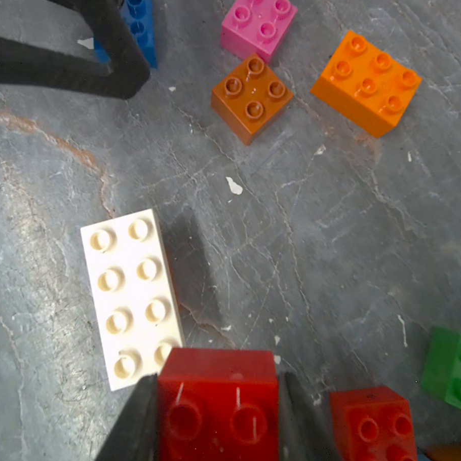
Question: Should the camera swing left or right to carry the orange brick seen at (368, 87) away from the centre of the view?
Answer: Left

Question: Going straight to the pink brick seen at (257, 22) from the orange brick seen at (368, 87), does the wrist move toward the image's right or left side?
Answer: Left

